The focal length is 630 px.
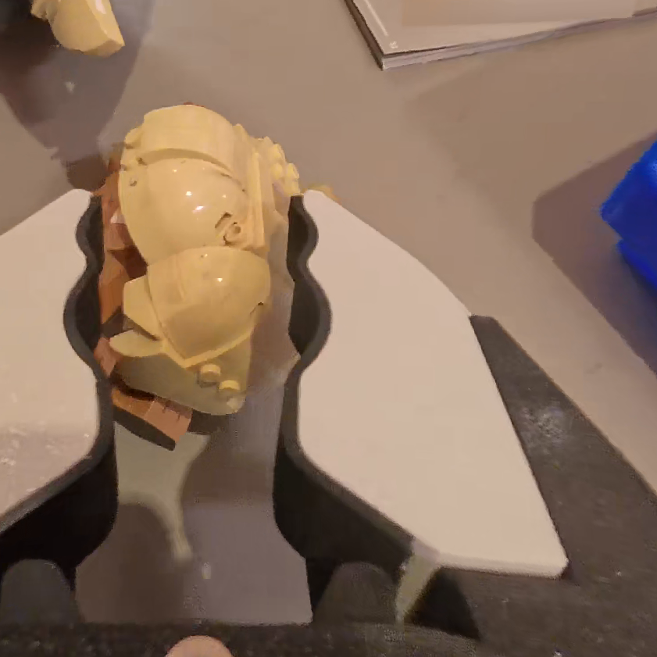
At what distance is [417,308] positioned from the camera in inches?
3.94

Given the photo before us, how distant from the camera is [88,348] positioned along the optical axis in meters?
0.098

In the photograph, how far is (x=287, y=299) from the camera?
0.643 feet

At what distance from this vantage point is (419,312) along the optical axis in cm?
9.9

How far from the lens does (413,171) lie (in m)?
0.238

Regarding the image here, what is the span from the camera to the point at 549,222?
238 mm

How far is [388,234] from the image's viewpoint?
0.226m
